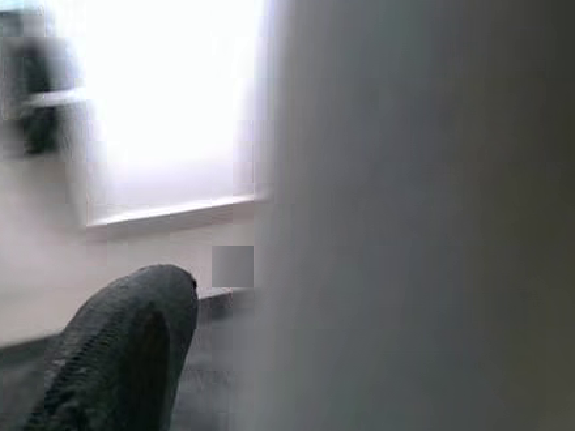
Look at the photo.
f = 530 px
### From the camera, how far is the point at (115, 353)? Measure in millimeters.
70 mm

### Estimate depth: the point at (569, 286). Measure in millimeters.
37 mm

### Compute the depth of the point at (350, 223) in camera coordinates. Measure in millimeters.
41 mm

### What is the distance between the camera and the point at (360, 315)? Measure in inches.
1.7 in

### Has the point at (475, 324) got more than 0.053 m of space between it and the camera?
no

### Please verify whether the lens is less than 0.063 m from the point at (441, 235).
yes

